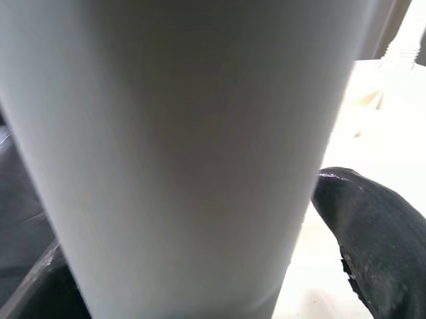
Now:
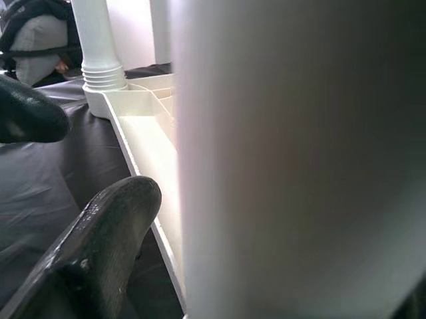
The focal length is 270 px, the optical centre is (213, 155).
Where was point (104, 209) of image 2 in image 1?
on the gripper
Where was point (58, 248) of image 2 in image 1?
on the gripper
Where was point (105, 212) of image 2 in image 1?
on the gripper
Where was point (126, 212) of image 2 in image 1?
on the gripper
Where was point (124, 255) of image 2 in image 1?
on the gripper
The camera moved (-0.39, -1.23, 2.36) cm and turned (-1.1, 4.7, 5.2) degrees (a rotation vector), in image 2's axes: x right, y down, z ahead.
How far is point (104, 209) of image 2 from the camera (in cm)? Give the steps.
Same point in image 1: it moves with the camera, so can't triangulate
Depth by eye ≈ 7.1 cm
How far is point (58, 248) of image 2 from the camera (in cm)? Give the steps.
Same point in image 1: it moves with the camera, so can't triangulate
Depth by eye ≈ 7.1 cm
